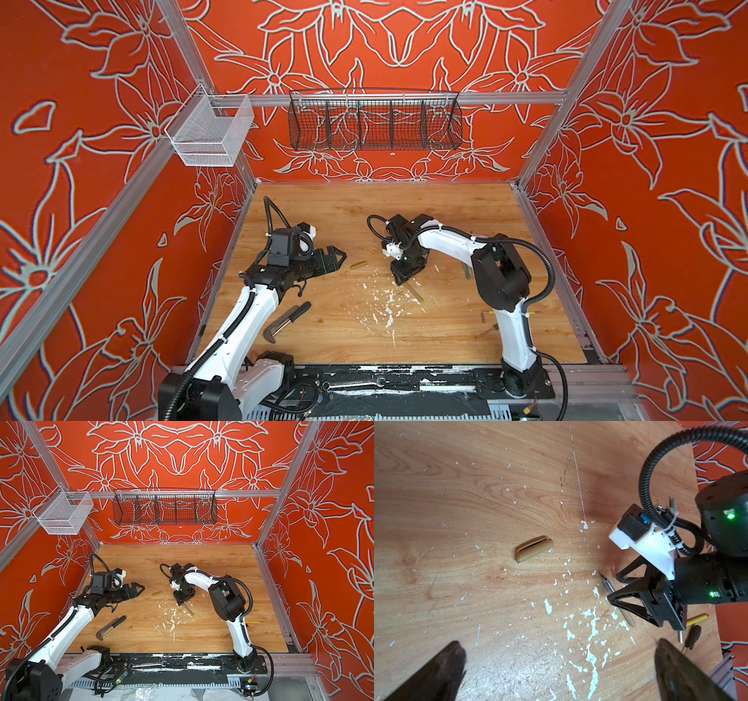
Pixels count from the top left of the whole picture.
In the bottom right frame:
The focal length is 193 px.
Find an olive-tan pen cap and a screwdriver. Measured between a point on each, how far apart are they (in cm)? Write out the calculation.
Olive-tan pen cap: pixel (533, 553), depth ≈ 25.8 cm
Screwdriver: pixel (693, 636), depth ≈ 48.2 cm
Offset across the image ≈ 42.7 cm
Depth offset = 48.2 − 25.8 = 22.4 cm
Total distance = √(offset across the image² + depth offset²) = √(42.7² + 22.4²) = 48.2 cm
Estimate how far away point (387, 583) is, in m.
0.178
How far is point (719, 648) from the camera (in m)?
0.590
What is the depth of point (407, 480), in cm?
19.6
